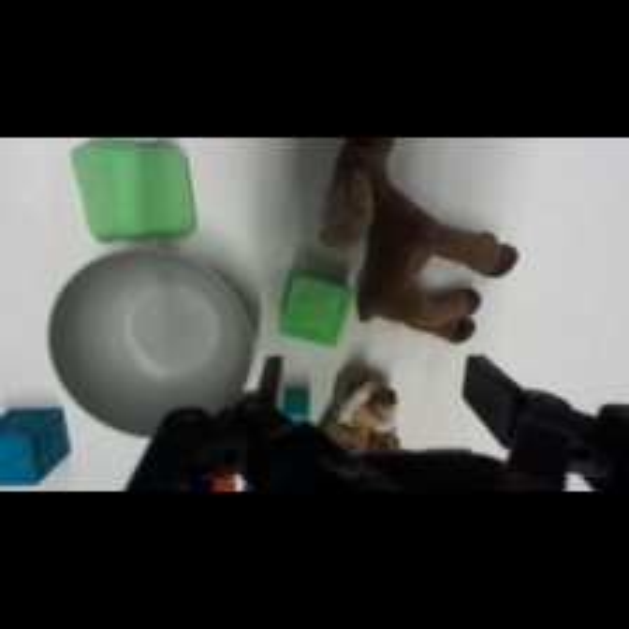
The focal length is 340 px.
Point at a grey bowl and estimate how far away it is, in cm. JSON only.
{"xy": [138, 338], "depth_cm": 34.8}
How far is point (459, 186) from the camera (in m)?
0.33
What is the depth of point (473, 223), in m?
0.34
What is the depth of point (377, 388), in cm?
33.8
